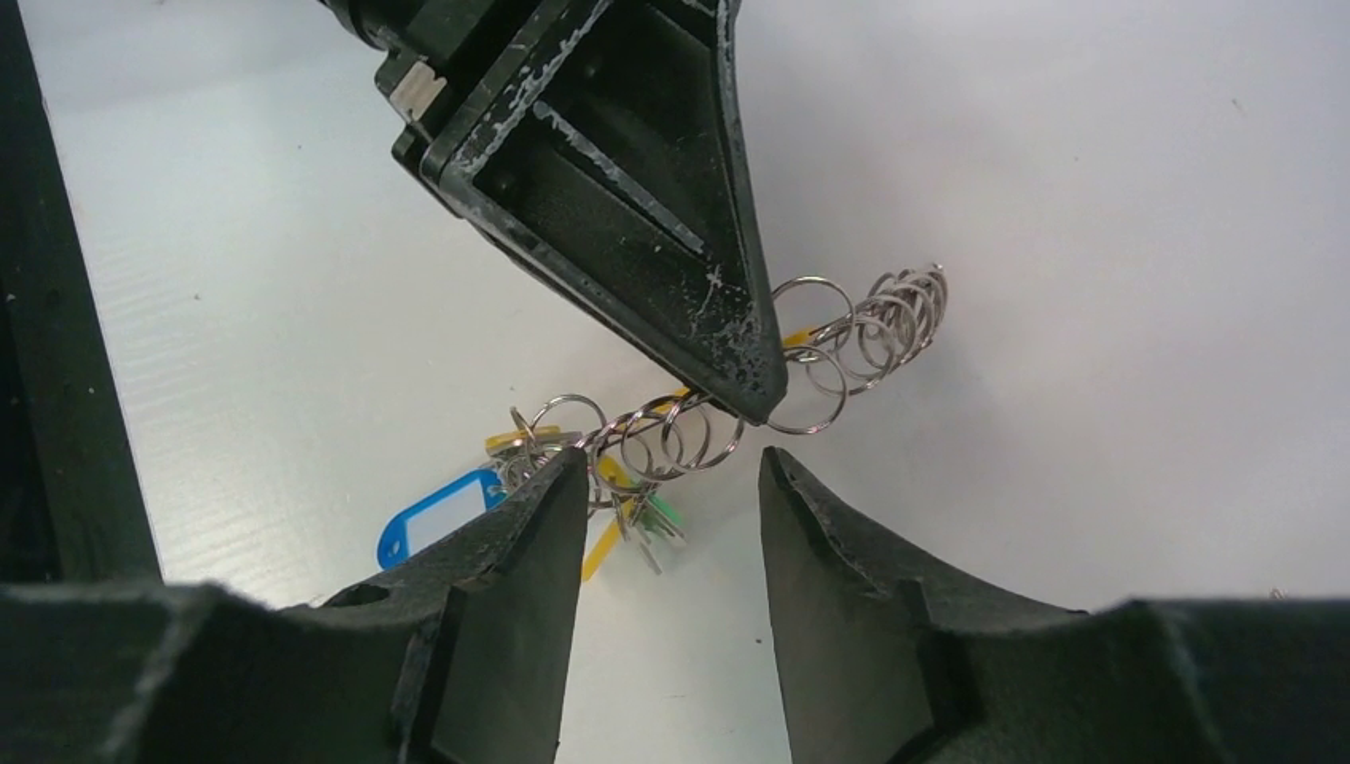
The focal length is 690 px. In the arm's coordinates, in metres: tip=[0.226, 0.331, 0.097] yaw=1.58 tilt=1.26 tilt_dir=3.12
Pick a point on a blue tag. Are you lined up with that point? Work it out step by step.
Blue tag: pixel (433, 518)
Spot straight below the gripper: (644, 527)
Gap right in the picture ≈ -0.070 m
Gap up in the picture ≈ 0.002 m
Picture right, in the arm's axes = (cos(yaw), sin(yaw)) = (cos(1.58), sin(1.58)) = (-0.009, 1.000)
Picture up, in the arm's axes = (-sin(yaw), cos(yaw)) = (-1.000, -0.009)
Move = gap right · picture right + gap up · picture up = -0.070 · (-0.009, 1.000) + 0.002 · (-1.000, -0.009) = (-0.001, -0.070) m
New position = tip + move = (0.226, 0.331) + (-0.001, -0.070) = (0.225, 0.261) m
Distance to move = √((-0.001)² + (-0.070)²) = 0.070 m
Lined up (within 0.02 m)? 0.070 ≥ 0.02, so no
